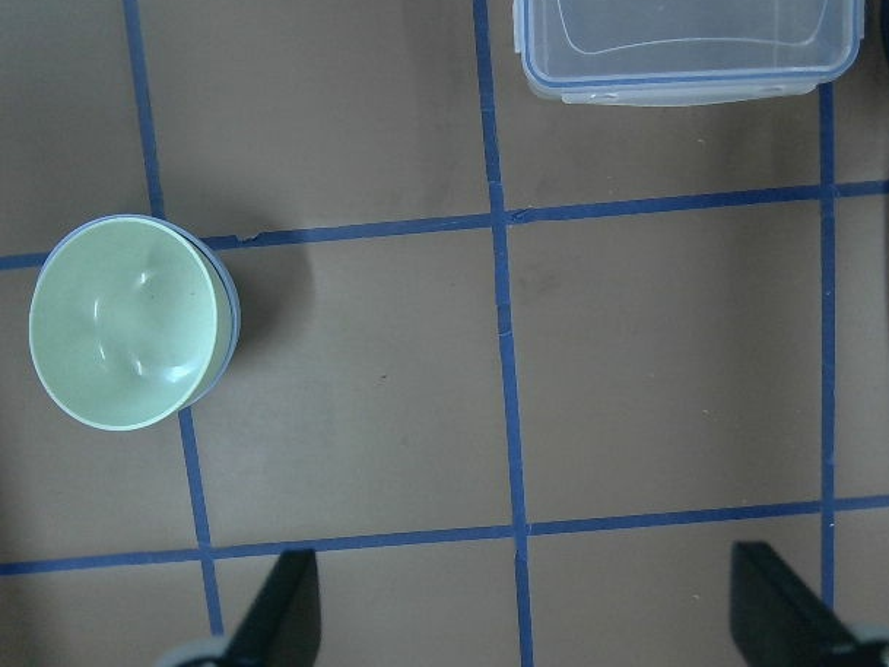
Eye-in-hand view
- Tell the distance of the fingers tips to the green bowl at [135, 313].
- Approximately 41.7cm
